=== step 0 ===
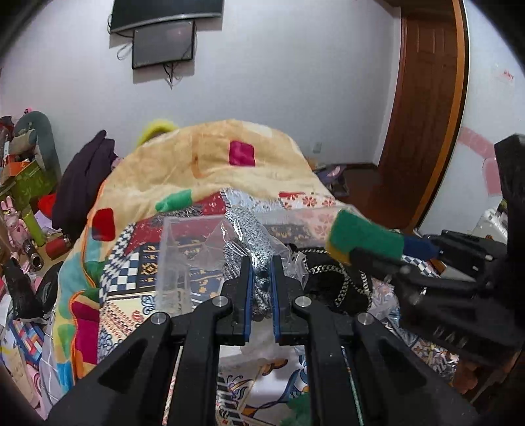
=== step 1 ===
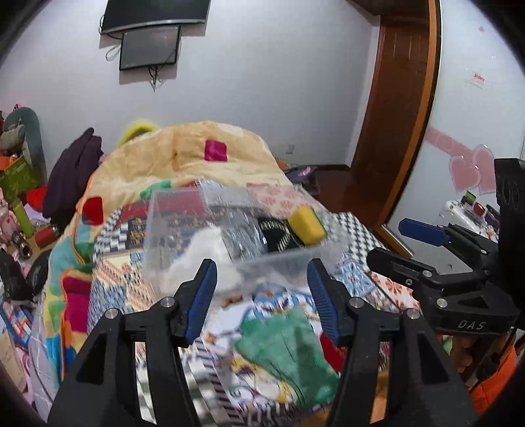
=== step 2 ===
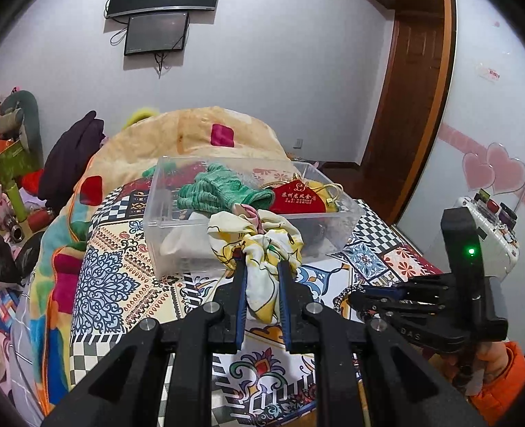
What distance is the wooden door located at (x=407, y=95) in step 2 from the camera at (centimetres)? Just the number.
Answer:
143.9
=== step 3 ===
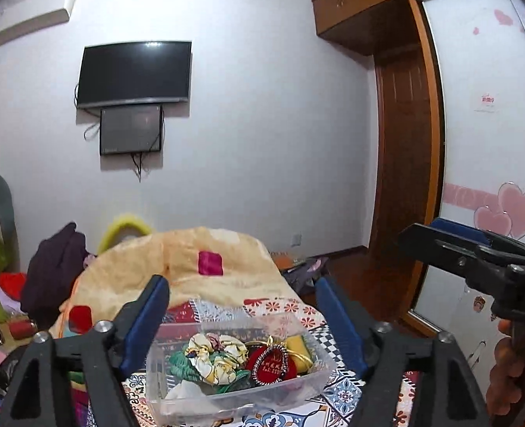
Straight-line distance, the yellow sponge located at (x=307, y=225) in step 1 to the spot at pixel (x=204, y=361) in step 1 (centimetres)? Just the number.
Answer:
22.9
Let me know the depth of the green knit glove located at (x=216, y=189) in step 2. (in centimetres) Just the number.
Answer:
23.1
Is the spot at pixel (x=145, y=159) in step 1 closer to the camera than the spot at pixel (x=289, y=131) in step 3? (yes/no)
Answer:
yes
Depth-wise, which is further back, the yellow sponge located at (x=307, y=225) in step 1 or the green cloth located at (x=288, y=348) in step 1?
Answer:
yellow sponge
